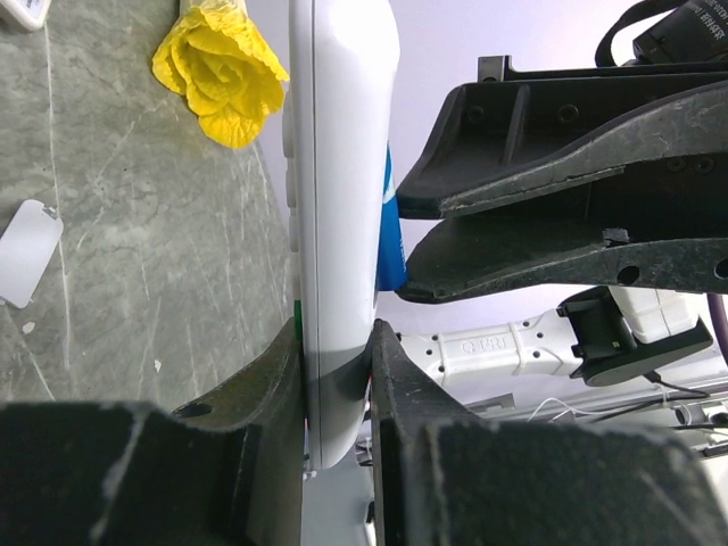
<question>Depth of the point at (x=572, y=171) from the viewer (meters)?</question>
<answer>About 0.120 m.</answer>
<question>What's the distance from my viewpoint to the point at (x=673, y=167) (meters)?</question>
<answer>Its depth is about 0.147 m.</answer>
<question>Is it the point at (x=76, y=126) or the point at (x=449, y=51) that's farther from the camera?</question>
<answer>It's the point at (x=449, y=51).</answer>
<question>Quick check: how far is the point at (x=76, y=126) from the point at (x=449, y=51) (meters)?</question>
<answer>I get 0.567 m.</answer>
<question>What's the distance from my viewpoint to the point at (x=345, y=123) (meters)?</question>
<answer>About 0.077 m.</answer>
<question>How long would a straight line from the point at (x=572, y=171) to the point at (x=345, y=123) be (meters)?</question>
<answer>0.074 m or so.</answer>
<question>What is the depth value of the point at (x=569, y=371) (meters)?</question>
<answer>The point at (x=569, y=371) sits about 0.468 m away.</answer>
